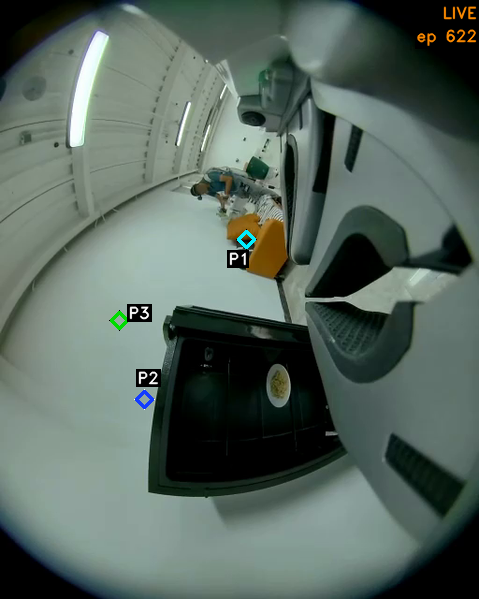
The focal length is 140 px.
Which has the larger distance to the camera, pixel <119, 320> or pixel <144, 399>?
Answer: pixel <119, 320>
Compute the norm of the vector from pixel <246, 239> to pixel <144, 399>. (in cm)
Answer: 212.3 cm
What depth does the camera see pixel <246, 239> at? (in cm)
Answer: 199.2 cm
